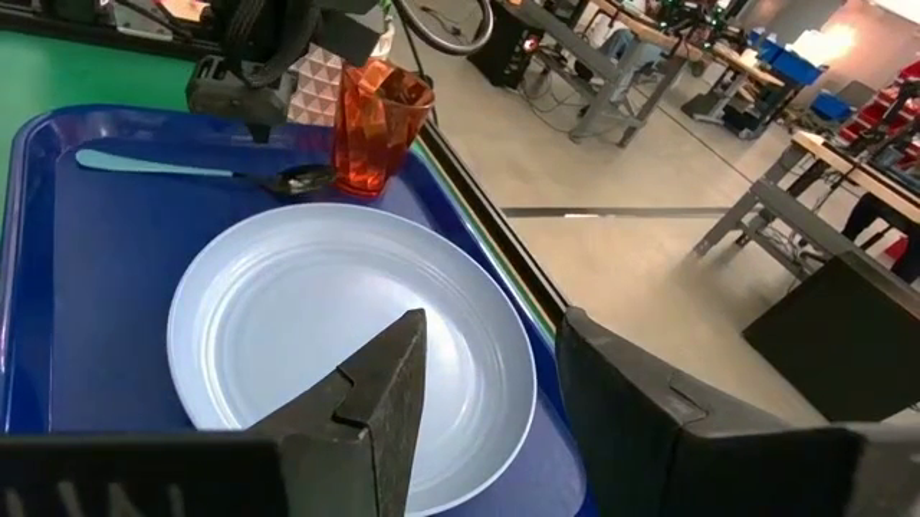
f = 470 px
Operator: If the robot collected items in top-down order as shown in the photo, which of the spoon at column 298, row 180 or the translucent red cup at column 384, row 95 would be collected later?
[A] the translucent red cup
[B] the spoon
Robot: [B]
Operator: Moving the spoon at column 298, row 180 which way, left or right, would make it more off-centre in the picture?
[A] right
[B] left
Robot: [B]
